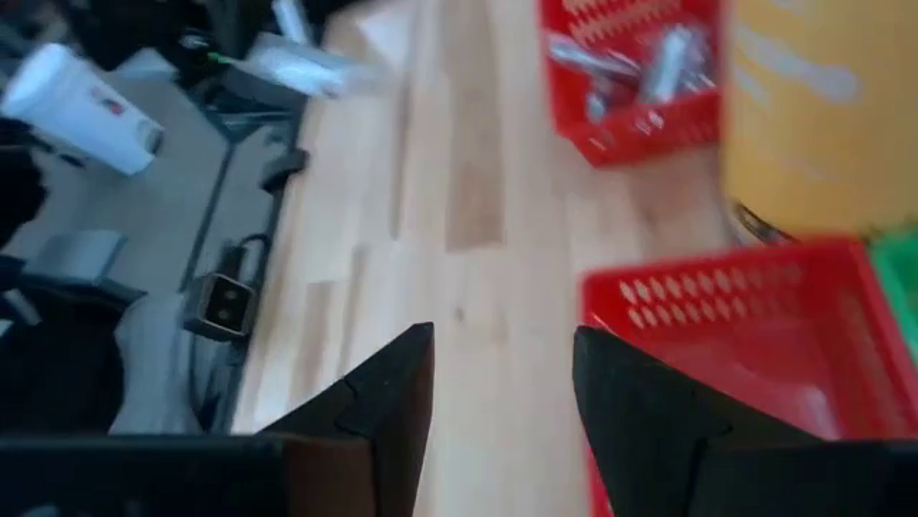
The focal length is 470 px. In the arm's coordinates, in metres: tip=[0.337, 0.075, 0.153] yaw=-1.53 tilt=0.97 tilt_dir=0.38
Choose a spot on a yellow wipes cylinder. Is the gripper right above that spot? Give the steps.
Yellow wipes cylinder: at (821, 95)
Where the gripper would land: (621, 446)
Error right in the picture ~ 0.092 m
Error up in the picture ~ 0.073 m
Picture right, in the arm's axes = (cos(yaw), sin(yaw)) = (cos(-1.53), sin(-1.53)) = (0.041, -0.999)
Picture up, in the arm's axes = (-sin(yaw), cos(yaw)) = (0.999, 0.041)
Move = error right * picture right + error up * picture up = 0.092 * (0.041, -0.999) + 0.073 * (0.999, 0.041) = (0.077, -0.089) m
Goal = tip + move = (0.337, 0.075) + (0.077, -0.089) = (0.414, -0.014) m
Length of the move = sqrt(0.077**2 + (-0.089)**2) = 0.118 m
Lined up (within 0.02 m)? 0.118 >= 0.02, so no
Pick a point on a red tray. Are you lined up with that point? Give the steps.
Red tray: at (763, 318)
Where the gripper would land: (621, 446)
Error right in the picture ~ 0.079 m
Error up in the picture ~ 0.055 m
Picture right, in the arm's axes = (cos(yaw), sin(yaw)) = (cos(-1.53), sin(-1.53)) = (0.041, -0.999)
Picture up, in the arm's axes = (-sin(yaw), cos(yaw)) = (0.999, 0.041)
Move = error right * picture right + error up * picture up = 0.079 * (0.041, -0.999) + 0.055 * (0.999, 0.041) = (0.058, -0.077) m
Goal = tip + move = (0.337, 0.075) + (0.058, -0.077) = (0.395, -0.002) m
Length of the move = sqrt(0.058**2 + (-0.077)**2) = 0.096 m
Lined up (within 0.02 m)? 0.096 >= 0.02, so no
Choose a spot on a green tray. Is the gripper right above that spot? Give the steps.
Green tray: at (894, 250)
Where the gripper would land: (621, 446)
Error right in the picture ~ 0.120 m
Error up in the picture ~ 0.055 m
Picture right, in the arm's axes = (cos(yaw), sin(yaw)) = (cos(-1.53), sin(-1.53)) = (0.041, -0.999)
Picture up, in the arm's axes = (-sin(yaw), cos(yaw)) = (0.999, 0.041)
Move = error right * picture right + error up * picture up = 0.120 * (0.041, -0.999) + 0.055 * (0.999, 0.041) = (0.060, -0.118) m
Goal = tip + move = (0.337, 0.075) + (0.060, -0.118) = (0.397, -0.043) m
Length of the move = sqrt(0.060**2 + (-0.118)**2) = 0.132 m
Lined up (within 0.02 m)? 0.132 >= 0.02, so no
